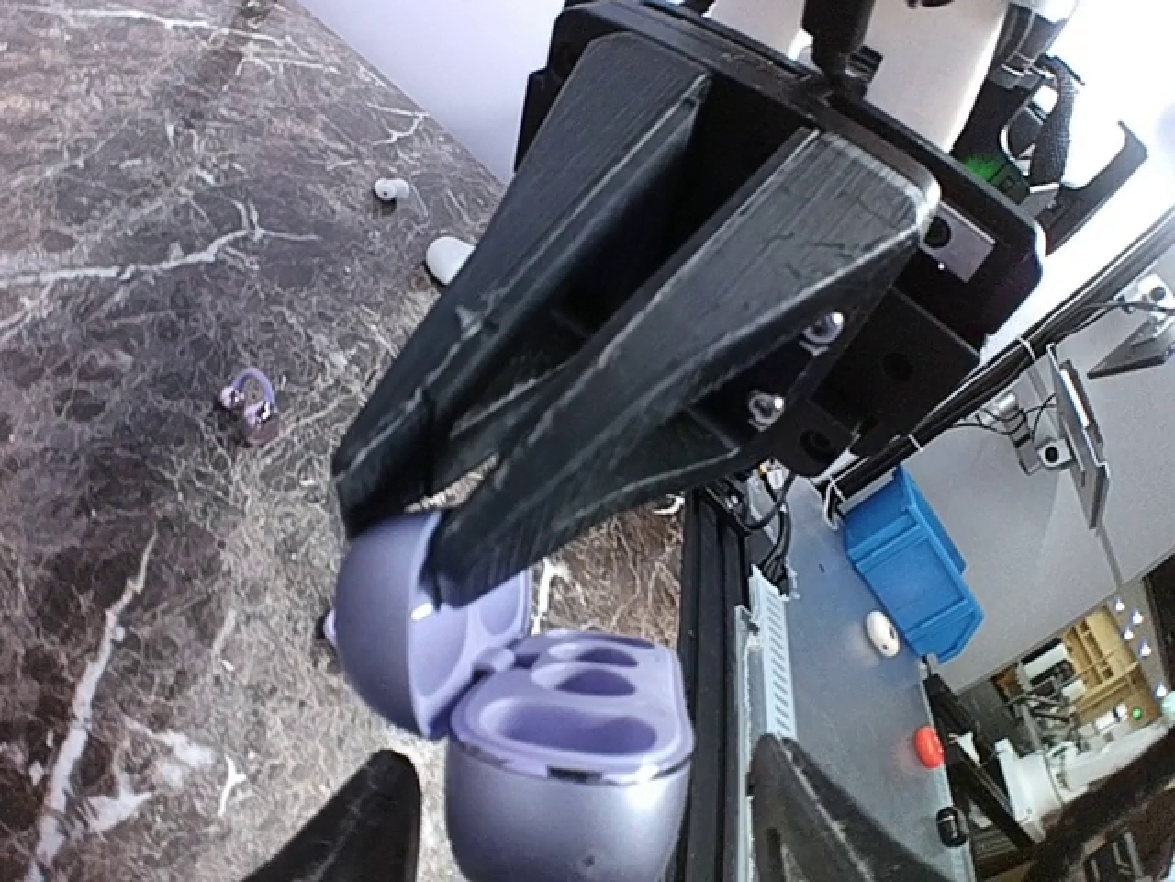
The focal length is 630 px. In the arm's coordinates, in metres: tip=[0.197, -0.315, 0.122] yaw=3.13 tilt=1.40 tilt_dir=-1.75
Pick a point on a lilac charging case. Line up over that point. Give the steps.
Lilac charging case: at (564, 724)
Going straight down, the gripper lands at: (310, 862)
Gap right in the image ≈ -0.026 m, ignoring height (the point only appears right of the landing spot because of the viewpoint)
Gap up in the image ≈ -0.007 m, ignoring height (the point only appears above the landing spot because of the viewpoint)
Image right, in the arm's axes = (cos(yaw), sin(yaw)) = (cos(3.13), sin(3.13)) = (-1.000, 0.012)
Image up, in the arm's axes = (-sin(yaw), cos(yaw)) = (-0.012, -1.000)
Move = gap right × image right + gap up × image up = -0.026 × (-1.000, 0.012) + (-0.007) × (-0.012, -1.000) = (0.026, 0.007) m
Target = tip + move = (0.197, -0.315) + (0.026, 0.007) = (0.223, -0.308) m
Length of the move = √(0.026² + 0.007²) = 0.027 m
Lined up before moving (within 0.02 m)? 0.027 ≥ 0.02, so no
